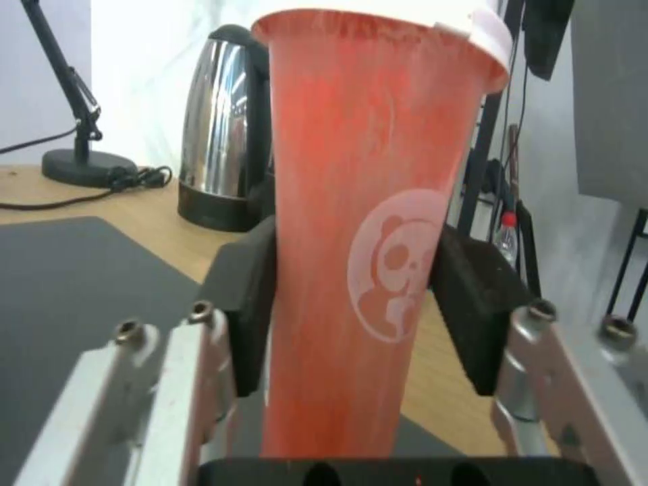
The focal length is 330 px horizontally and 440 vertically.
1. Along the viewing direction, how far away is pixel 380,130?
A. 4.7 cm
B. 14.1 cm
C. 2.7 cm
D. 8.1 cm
D. 8.1 cm
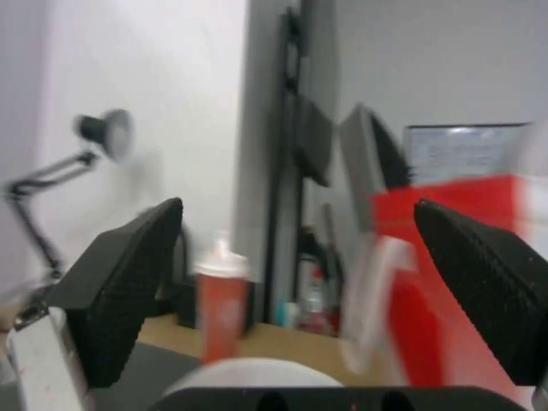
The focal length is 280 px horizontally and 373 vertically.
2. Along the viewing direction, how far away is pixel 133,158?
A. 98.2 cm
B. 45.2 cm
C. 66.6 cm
A. 98.2 cm
